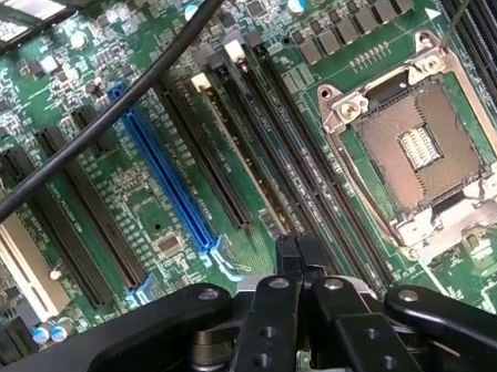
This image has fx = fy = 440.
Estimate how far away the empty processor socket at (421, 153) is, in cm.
21.5
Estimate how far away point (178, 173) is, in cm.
21.6
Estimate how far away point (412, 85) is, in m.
0.215
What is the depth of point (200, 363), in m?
0.097
